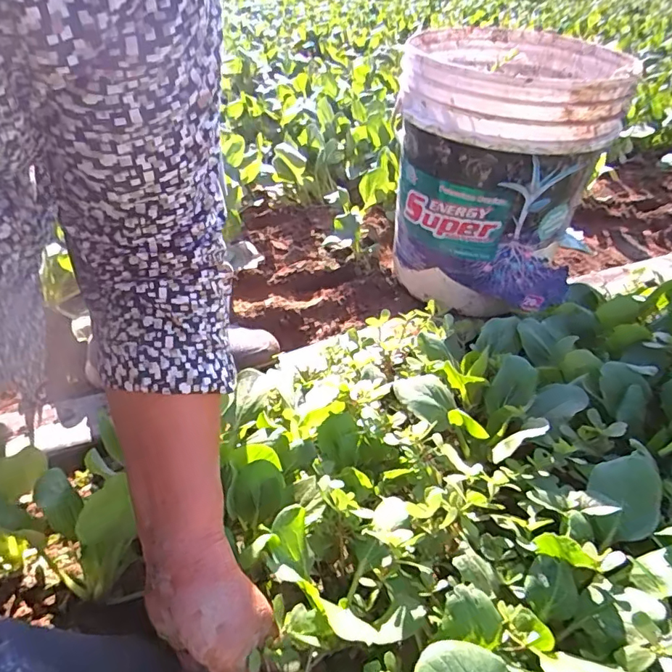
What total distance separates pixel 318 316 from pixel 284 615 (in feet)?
1.726

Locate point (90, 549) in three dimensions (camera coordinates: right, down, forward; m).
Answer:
(-0.201, 0.175, 0.400)

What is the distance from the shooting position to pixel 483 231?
0.710m

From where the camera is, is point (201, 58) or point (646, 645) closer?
point (201, 58)

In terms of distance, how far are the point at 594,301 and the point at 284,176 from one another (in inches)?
24.77

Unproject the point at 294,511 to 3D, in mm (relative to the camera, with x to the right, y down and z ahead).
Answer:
(-33, 140, 390)

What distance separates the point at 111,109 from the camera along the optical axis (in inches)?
9.39

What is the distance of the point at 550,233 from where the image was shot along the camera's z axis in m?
0.730

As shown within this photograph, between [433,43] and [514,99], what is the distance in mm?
238

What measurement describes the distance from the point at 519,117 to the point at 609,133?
0.508ft

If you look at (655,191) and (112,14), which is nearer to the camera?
(112,14)

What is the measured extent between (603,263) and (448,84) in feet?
1.820

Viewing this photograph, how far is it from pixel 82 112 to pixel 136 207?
0.065 metres

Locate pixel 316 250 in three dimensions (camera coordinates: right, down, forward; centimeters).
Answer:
(-3.7, -15.8, 90.6)

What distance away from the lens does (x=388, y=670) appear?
1.069ft

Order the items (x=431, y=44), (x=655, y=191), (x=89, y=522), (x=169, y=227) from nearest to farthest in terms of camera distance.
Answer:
(x=169, y=227), (x=89, y=522), (x=431, y=44), (x=655, y=191)

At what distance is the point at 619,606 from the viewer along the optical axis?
1.174ft

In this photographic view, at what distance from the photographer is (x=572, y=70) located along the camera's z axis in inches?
29.46

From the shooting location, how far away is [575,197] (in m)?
0.715

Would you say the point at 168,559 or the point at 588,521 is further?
the point at 588,521

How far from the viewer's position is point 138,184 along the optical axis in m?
0.275

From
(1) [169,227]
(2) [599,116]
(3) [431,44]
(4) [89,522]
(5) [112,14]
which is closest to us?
(5) [112,14]

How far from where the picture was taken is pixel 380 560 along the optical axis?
39.2 centimetres
